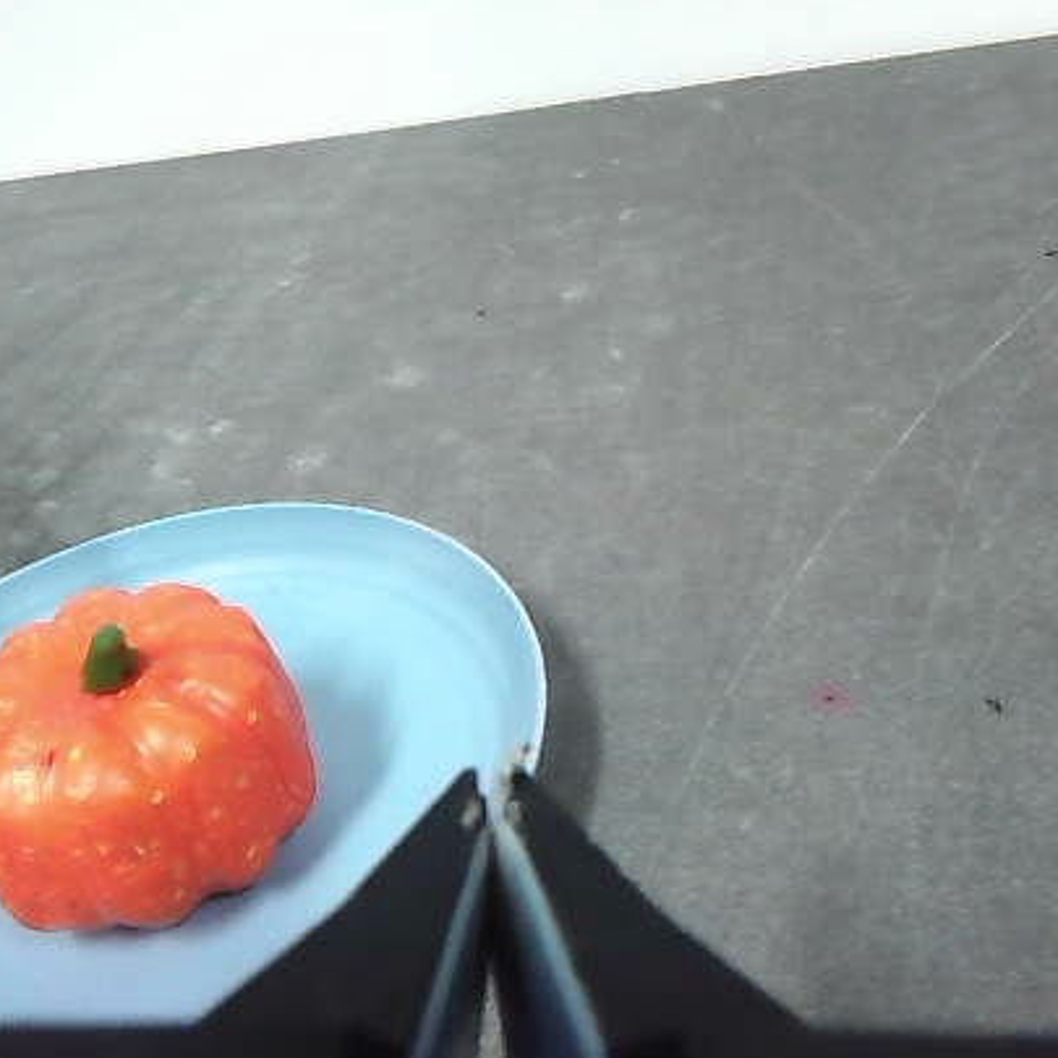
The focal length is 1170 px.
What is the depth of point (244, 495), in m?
0.417
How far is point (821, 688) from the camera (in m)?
0.292
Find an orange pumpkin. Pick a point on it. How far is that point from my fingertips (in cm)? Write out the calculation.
Where the fingertips would meet: at (492, 798), depth ≈ 13.4 cm
Orange pumpkin: at (126, 771), depth ≈ 23.6 cm
Ahead = object depth − fingertip depth = 23.6 − 13.4 = 10.2 cm
Right of the fingertips ≈ -7.3 cm
Down from the fingertips ≈ 1.4 cm
Total distance = √(ahead² + right² + down²) = √(10.2² + (-7.3)² + 1.4²) = 12.6 cm
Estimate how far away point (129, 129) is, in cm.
78.1
